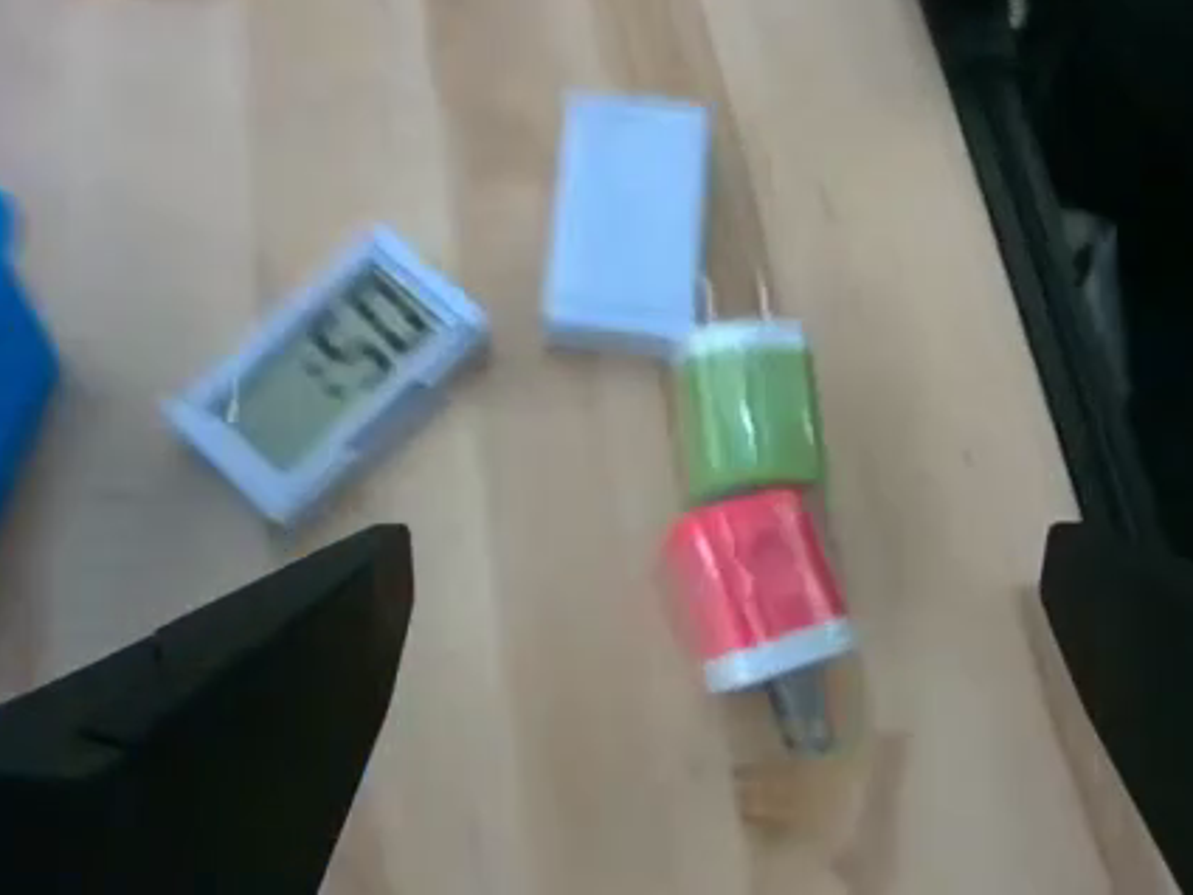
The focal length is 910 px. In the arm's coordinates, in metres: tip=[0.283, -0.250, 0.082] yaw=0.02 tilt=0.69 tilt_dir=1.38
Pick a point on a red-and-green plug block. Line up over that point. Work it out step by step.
Red-and-green plug block: pixel (749, 527)
Going straight down, the gripper lands at: (629, 621)
Offset right in the picture ~ 0.020 m
Offset up in the picture ~ 0.016 m
Picture right, in the arm's axes = (cos(yaw), sin(yaw)) = (cos(0.02), sin(0.02)) = (1.000, 0.020)
Picture up, in the arm's axes = (-sin(yaw), cos(yaw)) = (-0.020, 1.000)
Move = offset right * picture right + offset up * picture up = 0.020 * (1.000, 0.020) + 0.016 * (-0.020, 1.000) = (0.020, 0.016) m
New position = tip + move = (0.283, -0.250) + (0.020, 0.016) = (0.303, -0.234) m
Distance to move = sqrt(0.020**2 + 0.016**2) = 0.026 m
Lined up already (within 0.02 m)? 0.026 >= 0.02, so no
